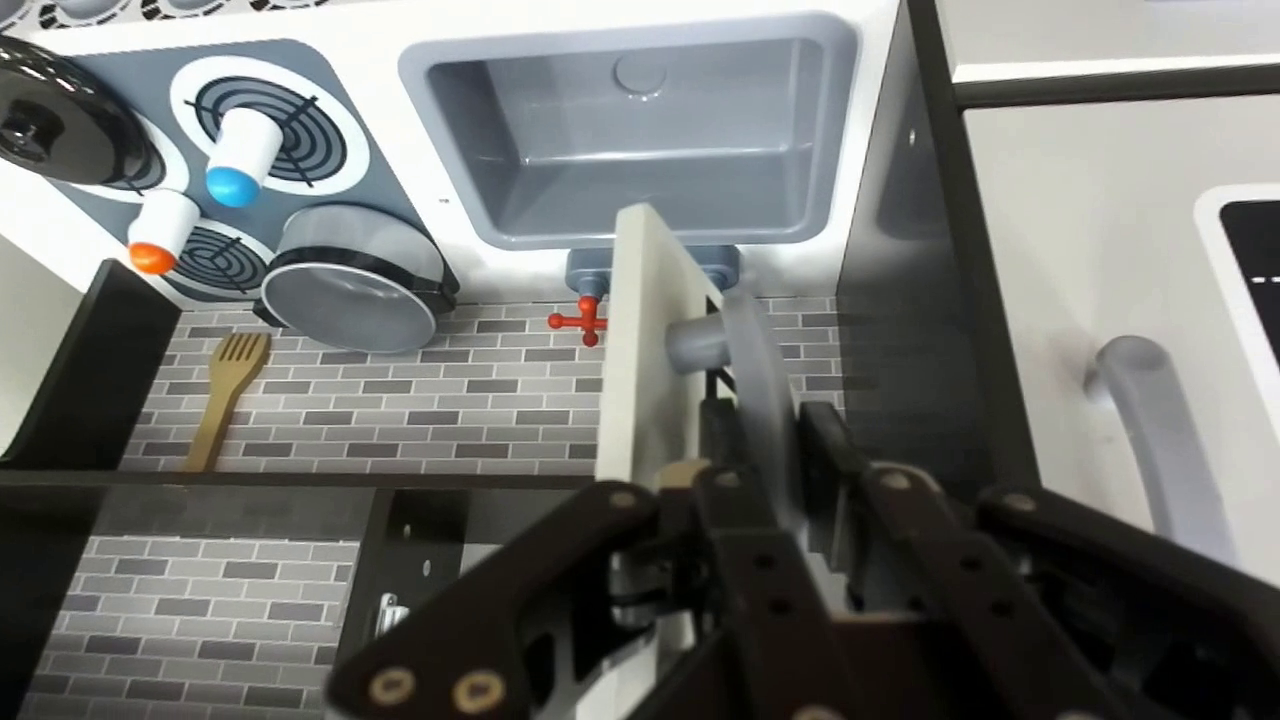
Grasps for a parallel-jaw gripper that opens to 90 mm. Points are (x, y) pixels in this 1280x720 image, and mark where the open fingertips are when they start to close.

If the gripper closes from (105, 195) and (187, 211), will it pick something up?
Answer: No

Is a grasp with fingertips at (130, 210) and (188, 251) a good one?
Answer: Yes

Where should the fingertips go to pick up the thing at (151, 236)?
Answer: [[134, 202], [190, 258]]

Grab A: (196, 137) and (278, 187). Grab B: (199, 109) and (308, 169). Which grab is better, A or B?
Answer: A

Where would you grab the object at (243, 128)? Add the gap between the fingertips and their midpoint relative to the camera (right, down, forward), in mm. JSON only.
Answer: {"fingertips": [[208, 134], [274, 183]], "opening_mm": 45, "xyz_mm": [-247, -127, 457]}

